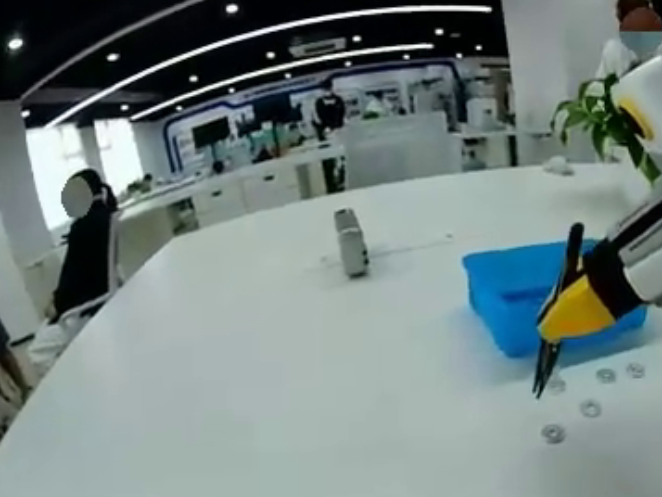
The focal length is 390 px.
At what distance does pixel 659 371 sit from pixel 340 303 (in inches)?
13.79

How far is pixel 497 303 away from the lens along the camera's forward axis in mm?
286

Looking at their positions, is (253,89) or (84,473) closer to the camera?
(84,473)

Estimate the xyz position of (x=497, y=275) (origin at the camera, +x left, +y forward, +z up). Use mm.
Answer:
(-174, 384, -25)

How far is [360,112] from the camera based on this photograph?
5215 mm

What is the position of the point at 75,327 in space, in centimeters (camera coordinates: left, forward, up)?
(107.1, 135.0, -25.2)

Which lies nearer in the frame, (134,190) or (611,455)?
(611,455)

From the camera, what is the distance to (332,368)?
1.126ft

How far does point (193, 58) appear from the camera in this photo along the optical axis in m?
4.731

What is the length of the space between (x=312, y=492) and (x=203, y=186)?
2656 millimetres

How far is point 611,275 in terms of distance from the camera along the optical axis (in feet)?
0.524

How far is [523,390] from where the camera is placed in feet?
0.840

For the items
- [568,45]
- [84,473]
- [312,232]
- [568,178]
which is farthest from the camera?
[568,45]

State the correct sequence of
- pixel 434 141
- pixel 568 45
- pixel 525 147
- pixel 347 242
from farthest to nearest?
1. pixel 525 147
2. pixel 568 45
3. pixel 434 141
4. pixel 347 242

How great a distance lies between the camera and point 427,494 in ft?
0.641

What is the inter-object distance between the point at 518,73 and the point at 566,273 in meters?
3.557

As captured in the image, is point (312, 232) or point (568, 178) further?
point (568, 178)

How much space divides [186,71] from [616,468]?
239.98 inches

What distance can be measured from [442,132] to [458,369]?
4.979 feet

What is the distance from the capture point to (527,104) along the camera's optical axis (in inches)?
116.54

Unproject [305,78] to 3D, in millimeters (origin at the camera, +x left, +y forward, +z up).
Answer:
(458, 5337, 2472)

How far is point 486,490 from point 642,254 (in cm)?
16.1

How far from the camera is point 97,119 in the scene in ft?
16.146
